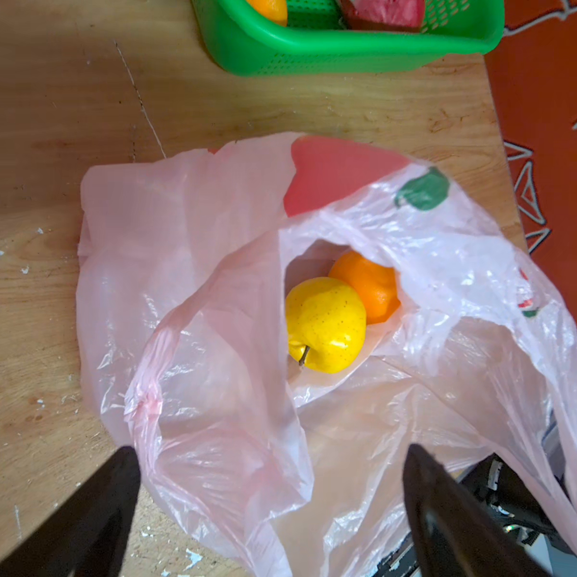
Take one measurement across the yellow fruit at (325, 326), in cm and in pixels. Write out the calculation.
Real span ≈ 7.6 cm
Edge pixels: (325, 277), (325, 372)
Span in the image = 372 − 277 = 95 px
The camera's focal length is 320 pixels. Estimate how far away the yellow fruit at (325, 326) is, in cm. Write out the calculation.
Distance from the camera = focal length × real span / span in the image = 320 × 7.6 / 95 = 25.6 cm
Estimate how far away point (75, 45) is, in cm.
25.2
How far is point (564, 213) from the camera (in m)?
0.566
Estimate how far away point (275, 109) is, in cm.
33.4
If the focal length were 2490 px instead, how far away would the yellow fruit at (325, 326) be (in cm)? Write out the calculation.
Distance from the camera = focal length × real span / span in the image = 2490 × 7.6 / 95 = 199.2 cm
